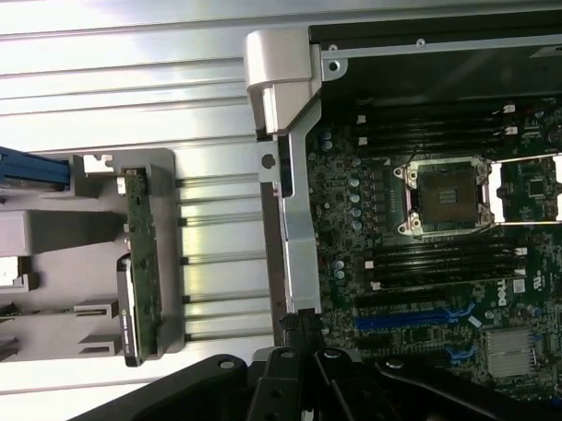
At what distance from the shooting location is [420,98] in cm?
32.7

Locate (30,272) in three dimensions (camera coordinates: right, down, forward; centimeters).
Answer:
(-25.0, 6.2, 36.0)

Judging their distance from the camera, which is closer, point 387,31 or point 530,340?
point 387,31

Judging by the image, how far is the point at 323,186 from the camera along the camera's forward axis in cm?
35.3

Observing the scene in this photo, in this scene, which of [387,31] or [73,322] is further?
[73,322]

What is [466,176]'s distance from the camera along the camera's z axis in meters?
0.353

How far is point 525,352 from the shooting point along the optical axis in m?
0.353

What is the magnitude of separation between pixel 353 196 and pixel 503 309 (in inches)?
7.45

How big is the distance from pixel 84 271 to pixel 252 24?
30.2 centimetres

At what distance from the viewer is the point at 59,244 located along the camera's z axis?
0.257 m

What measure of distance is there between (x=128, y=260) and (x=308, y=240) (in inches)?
6.56

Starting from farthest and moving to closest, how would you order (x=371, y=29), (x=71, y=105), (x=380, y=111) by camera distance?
(x=71, y=105), (x=380, y=111), (x=371, y=29)

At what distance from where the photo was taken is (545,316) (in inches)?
14.08

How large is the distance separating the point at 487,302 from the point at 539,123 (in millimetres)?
185

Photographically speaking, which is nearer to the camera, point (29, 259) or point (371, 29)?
point (371, 29)

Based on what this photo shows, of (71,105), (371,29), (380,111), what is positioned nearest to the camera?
(371,29)

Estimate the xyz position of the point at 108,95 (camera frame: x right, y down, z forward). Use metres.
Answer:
(-0.176, -0.117, 0.370)

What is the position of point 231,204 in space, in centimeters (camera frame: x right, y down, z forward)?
(-5.1, -0.6, 37.1)

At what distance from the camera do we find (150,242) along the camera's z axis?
12.97 inches

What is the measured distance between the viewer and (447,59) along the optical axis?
0.721ft

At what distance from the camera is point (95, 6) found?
1.215 feet

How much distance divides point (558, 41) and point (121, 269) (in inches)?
13.31

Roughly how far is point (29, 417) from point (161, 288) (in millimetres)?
195
